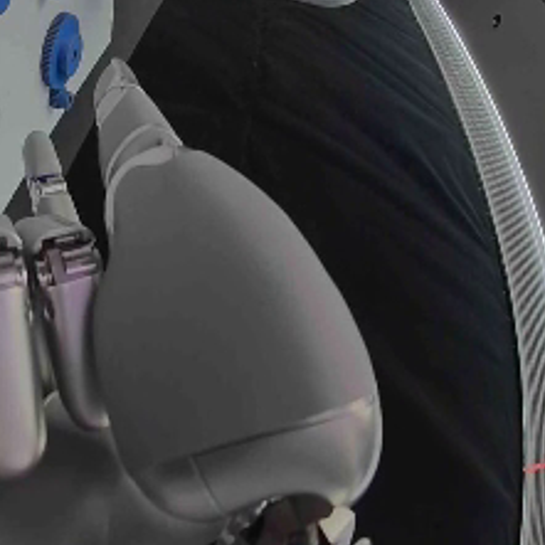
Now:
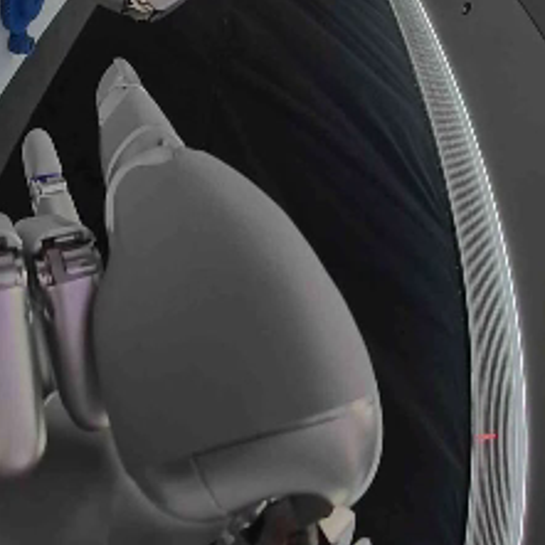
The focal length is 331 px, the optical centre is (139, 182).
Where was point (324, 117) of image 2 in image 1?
[360, 151]
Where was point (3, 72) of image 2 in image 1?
[45, 126]
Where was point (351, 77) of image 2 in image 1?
[385, 108]
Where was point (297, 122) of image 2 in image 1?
[333, 158]
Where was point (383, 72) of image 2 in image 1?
[417, 99]
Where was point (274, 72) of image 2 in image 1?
[308, 110]
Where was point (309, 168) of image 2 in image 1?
[347, 205]
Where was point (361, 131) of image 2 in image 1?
[398, 162]
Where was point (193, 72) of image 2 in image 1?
[228, 117]
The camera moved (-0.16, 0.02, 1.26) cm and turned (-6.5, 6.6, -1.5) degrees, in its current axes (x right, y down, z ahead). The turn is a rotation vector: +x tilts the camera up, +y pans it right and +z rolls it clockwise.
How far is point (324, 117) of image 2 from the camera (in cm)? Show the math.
In image 1: (360, 151)
Lens distortion: too large to triangulate
Depth by eye ≈ 111.1 cm
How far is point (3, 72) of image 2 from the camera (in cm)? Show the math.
In image 1: (45, 126)
Lens distortion: too large to triangulate
Depth by eye ≈ 29.6 cm
